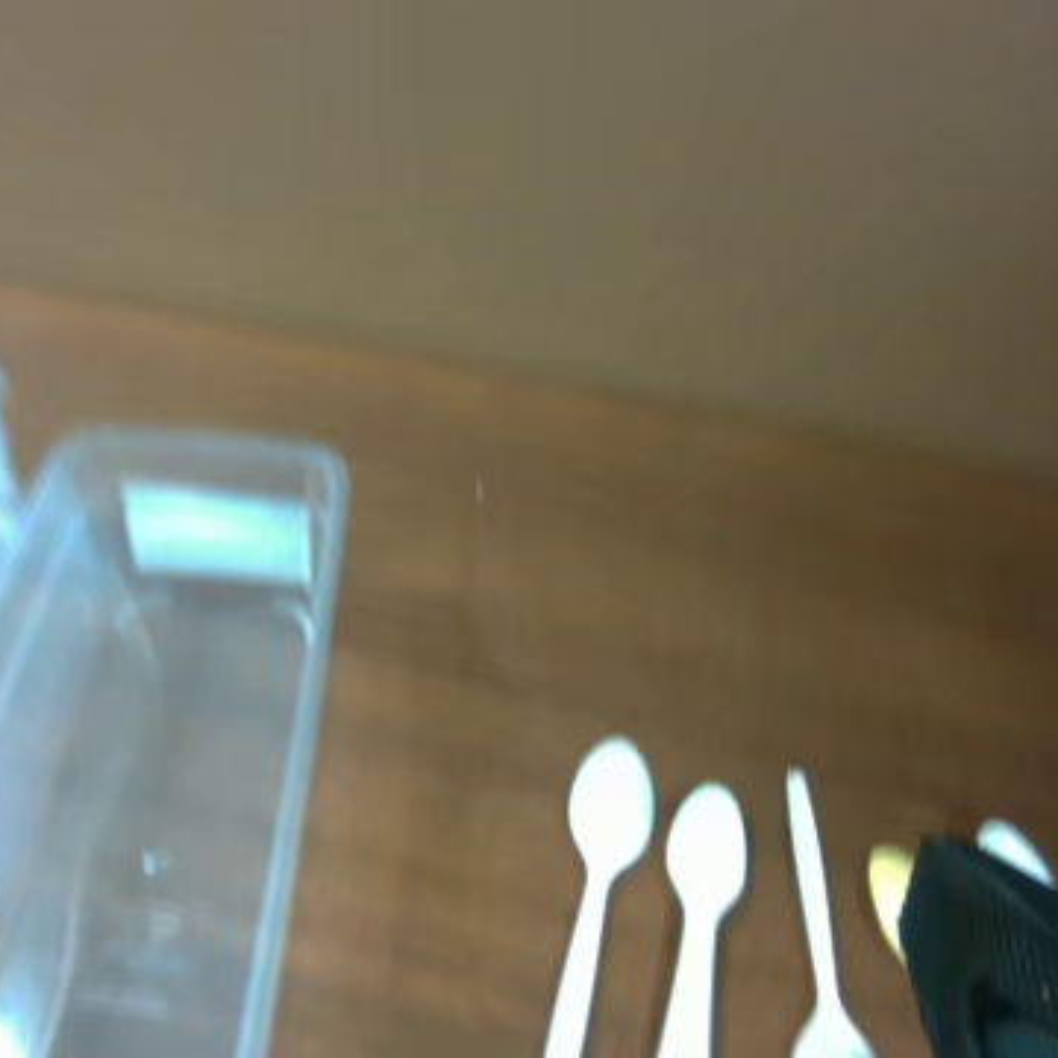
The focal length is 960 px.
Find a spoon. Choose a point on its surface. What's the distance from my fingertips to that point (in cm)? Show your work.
Where the fingertips would meet: pixel (438, 875), depth ≈ 9.5 cm
Spoon: pixel (609, 803), depth ≈ 43.2 cm
Forward = object depth - fingertip depth = 43.2 - 9.5 = 33.7 cm
Right of the fingertips ≈ 7.7 cm
Down from the fingertips ≈ 9.1 cm
Straight-line distance = √(forward² + right² + down²) = √(33.7² + 7.7² + 9.1²) = 35.7 cm
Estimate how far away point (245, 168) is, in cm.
55.8
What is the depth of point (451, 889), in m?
0.403
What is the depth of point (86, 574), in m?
0.493
